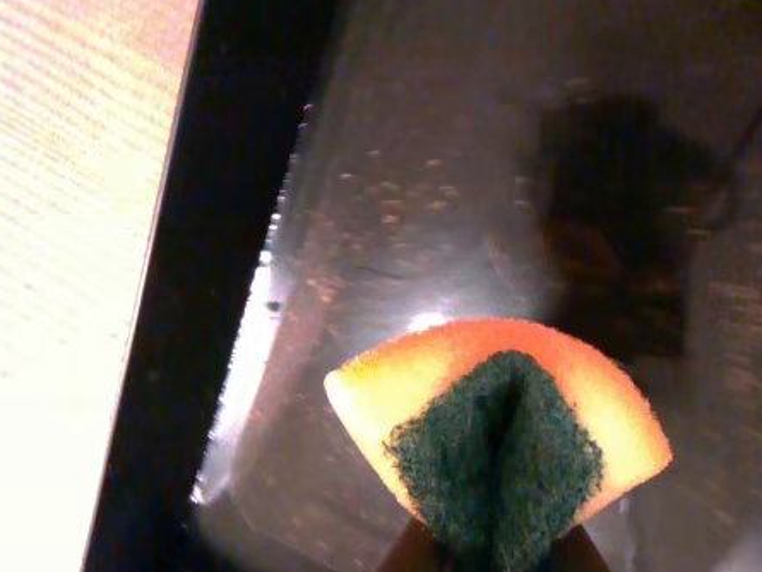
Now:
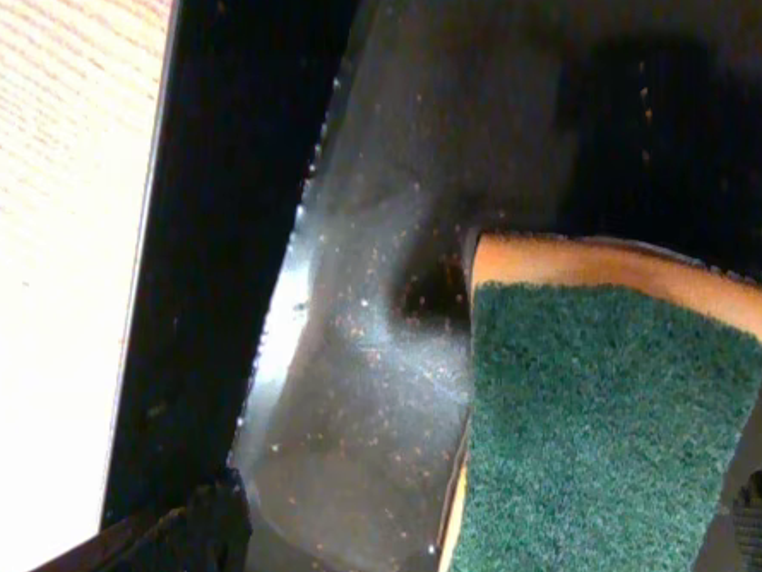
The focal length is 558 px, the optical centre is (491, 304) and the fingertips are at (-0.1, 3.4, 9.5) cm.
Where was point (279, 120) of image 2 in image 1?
[261, 149]
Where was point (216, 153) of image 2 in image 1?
[214, 161]
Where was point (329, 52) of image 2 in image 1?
[301, 87]
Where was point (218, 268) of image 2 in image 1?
[208, 262]
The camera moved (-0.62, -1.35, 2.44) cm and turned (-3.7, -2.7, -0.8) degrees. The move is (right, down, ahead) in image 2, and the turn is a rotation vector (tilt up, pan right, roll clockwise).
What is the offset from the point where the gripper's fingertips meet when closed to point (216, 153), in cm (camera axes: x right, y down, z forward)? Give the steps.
Match in image 1: (214, 161)
Lens distortion: small
Corrected for the turn = (214, 161) rotated by (3.7, 2.7, 0.8) degrees = (243, 122)
Disparity in y = 122 - 153 = -31 px
Pixels from centre = 122 - 304 = -182 px
Depth = (focal length * move down - pixels from centre * move ahead) / disparity = (558 * (-1.35) - (-182) * 2.44) / (-31) = (-753.3 - (-444.08)) / (-31) = -309.22 / (-31) = 10.0 cm
Right of the camera = (x - centre x) * depth / focal length = (216 - 491) * 10.0 / 558 = -4.9 cm
Down from the camera = (y - centre y) * depth / focal length = (153 - 304) * 10.0 / 558 = -2.7 cm
From the fingertips = (right, down, depth) - fingertips = (-4.9, -2.7, 10.0) - (-0.1, 3.4, 9.5) = (-4.8, -6.1, 0.5) cm
Is that point where the fingertips would close? no
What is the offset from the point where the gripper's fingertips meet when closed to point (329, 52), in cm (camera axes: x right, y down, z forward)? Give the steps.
Match in image 1: (301, 87)
Lens distortion: small
Corrected for the turn = (301, 87) rotated by (3.7, 2.7, 0.8) degrees = (328, 45)
Disparity in y = 45 - 52 = -7 px, too small to triangulate
Estimated depth ~ 10.8 cm
Right of the camera = (x - centre x) * depth / focal length = (329 - 491) * 10.8 / 558 = -3.1 cm
Down from the camera = (y - centre y) * depth / focal length = (52 - 304) * 10.8 / 558 = -4.9 cm
From the fingertips = (right, down, depth) - fingertips = (-3.1, -4.9, 10.8) - (-0.1, 3.4, 9.5) = (-3.0, -8.3, 1.3) cm
Is that point where the fingertips would close? no
